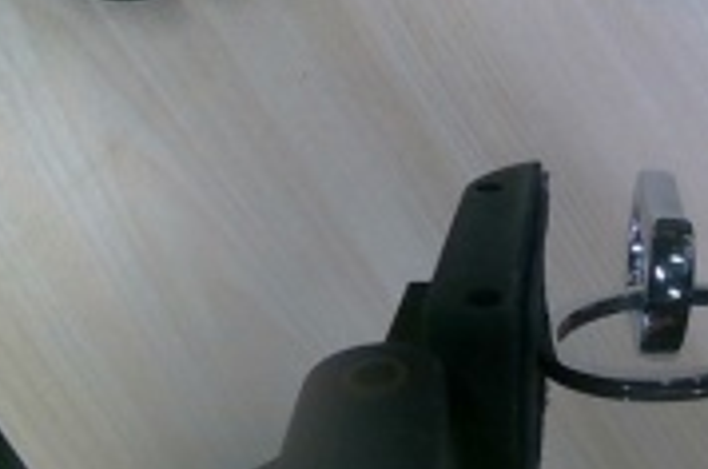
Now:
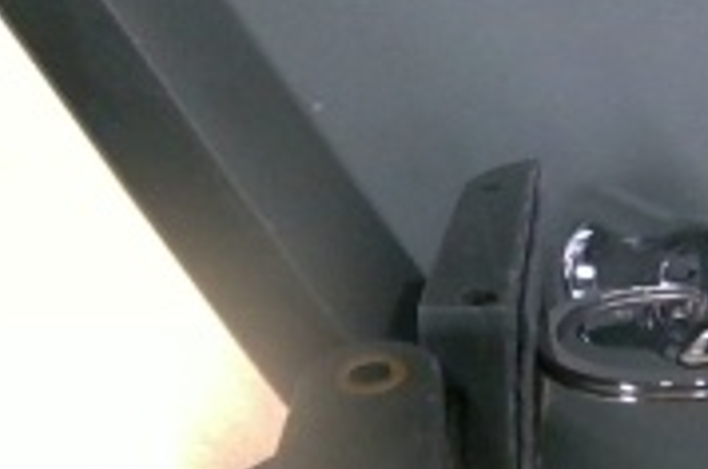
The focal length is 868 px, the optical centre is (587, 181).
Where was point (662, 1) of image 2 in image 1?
out of view
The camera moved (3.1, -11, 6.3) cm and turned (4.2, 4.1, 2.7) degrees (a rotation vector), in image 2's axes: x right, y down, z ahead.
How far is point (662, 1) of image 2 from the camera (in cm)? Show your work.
Same point in image 1: out of view, so can't triangulate
Depth: about 14.4 cm
